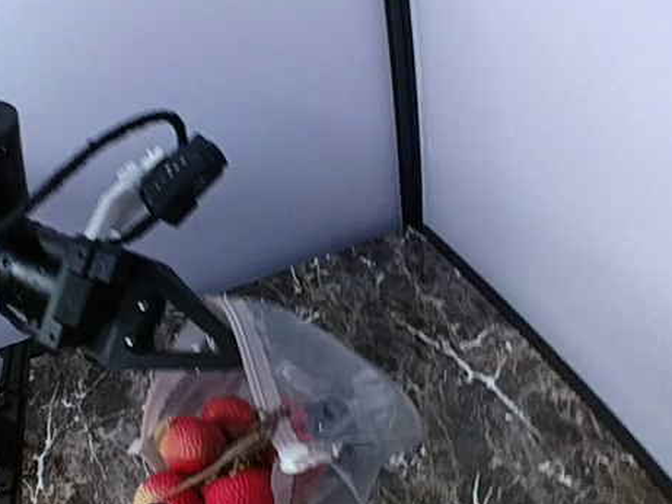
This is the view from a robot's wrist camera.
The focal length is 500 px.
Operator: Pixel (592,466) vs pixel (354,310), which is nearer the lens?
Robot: pixel (592,466)
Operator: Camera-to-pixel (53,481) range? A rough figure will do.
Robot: approximately 519mm
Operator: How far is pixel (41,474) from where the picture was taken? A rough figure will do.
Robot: approximately 526mm
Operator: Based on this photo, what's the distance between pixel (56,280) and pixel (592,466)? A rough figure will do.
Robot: approximately 545mm
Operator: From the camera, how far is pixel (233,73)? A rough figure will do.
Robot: approximately 679mm
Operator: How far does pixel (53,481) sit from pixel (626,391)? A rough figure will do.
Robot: approximately 720mm
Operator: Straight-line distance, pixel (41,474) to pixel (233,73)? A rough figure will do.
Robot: approximately 615mm
